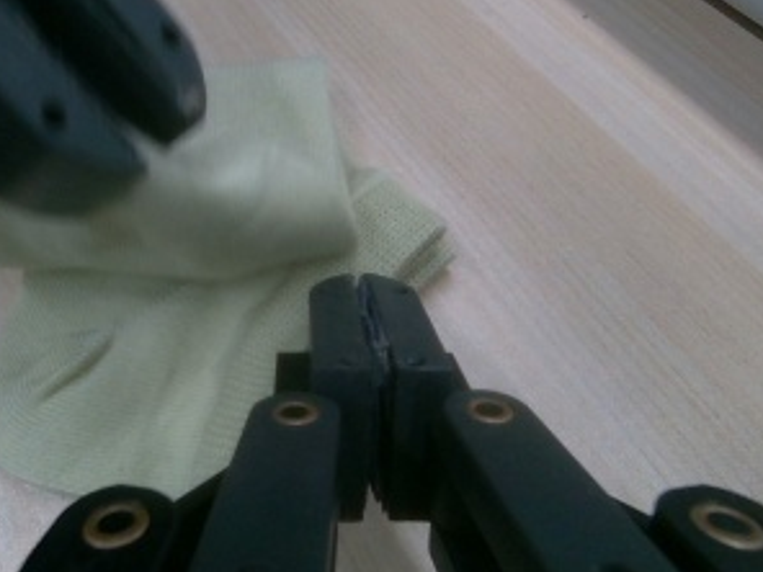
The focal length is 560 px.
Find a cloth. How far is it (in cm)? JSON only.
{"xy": [161, 307], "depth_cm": 11.6}
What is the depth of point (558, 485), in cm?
5.0
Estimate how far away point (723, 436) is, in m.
0.106
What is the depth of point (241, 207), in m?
0.108
